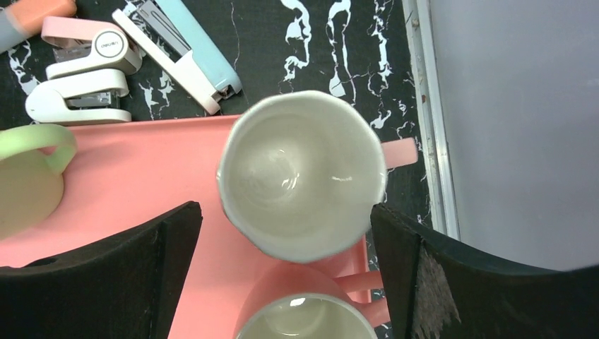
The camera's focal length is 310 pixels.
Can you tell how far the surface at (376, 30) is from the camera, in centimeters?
Its depth is about 27 cm.
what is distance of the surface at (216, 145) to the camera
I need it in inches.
10 in.
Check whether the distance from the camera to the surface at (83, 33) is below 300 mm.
yes
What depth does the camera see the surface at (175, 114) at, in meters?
It's about 0.25 m away.
